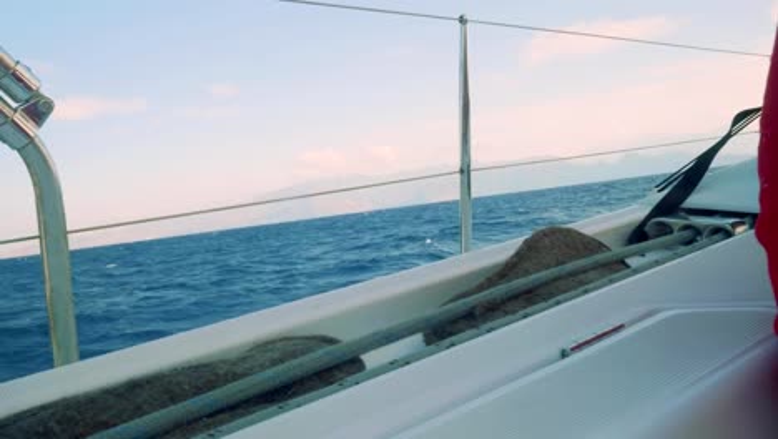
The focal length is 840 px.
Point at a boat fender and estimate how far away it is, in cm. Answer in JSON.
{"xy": [524, 266], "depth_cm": 161.1}
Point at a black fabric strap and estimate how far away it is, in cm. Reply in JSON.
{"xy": [690, 175], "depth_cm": 204.6}
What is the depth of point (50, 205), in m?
1.339
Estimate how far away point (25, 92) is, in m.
1.276
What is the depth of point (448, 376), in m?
1.188
